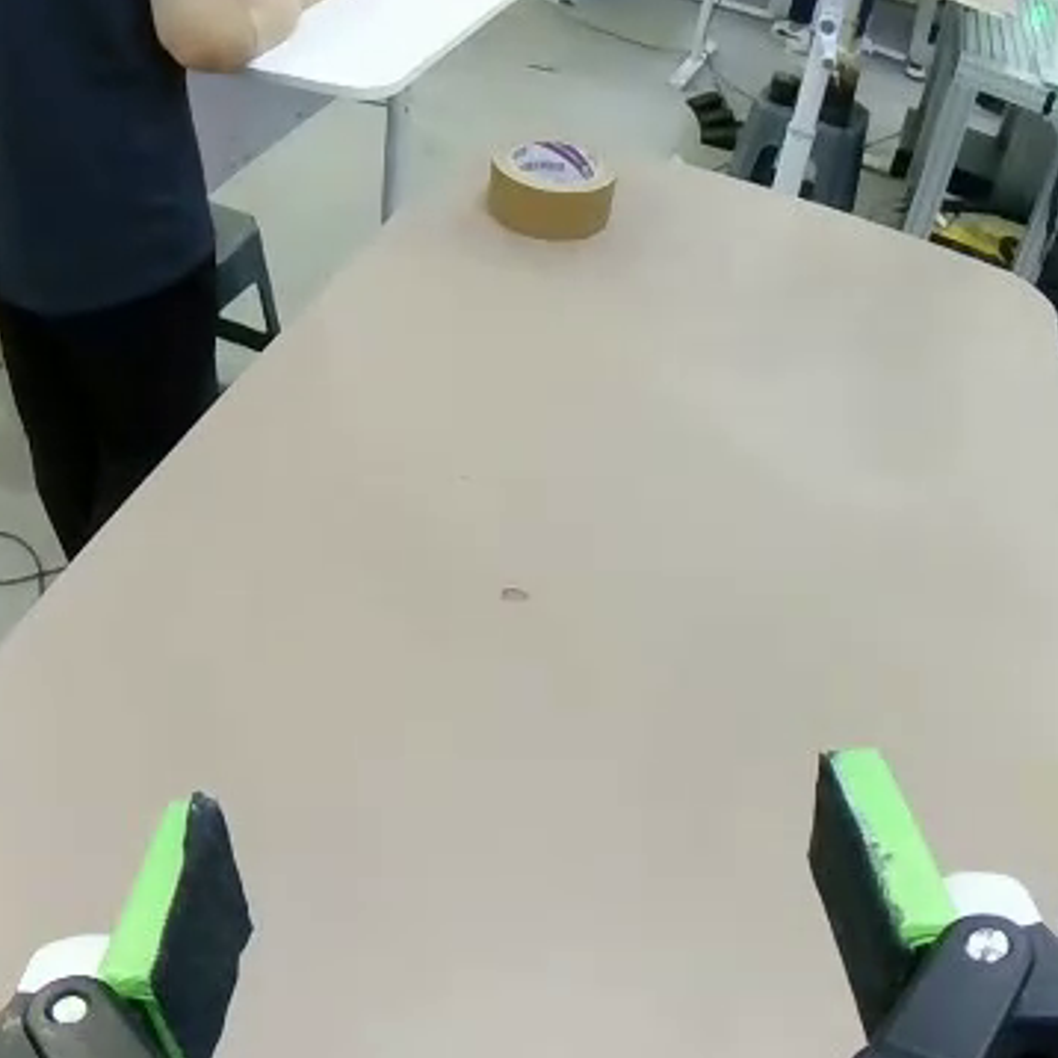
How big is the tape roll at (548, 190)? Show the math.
Physical span: about 10.9 cm
Edge pixels: (486, 190), (613, 190)
Apparent span = 613 - 486 = 127 px
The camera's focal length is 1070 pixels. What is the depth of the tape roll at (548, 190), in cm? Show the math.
Depth = focal length * physical span / apparent span = 1070 * 10.9 / 127 = 91.8 cm
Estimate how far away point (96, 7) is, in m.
0.784
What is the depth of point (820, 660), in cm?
59.5
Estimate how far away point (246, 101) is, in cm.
297.7
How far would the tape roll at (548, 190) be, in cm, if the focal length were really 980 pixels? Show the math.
Depth = focal length * physical span / apparent span = 980 * 10.9 / 127 = 84.1 cm
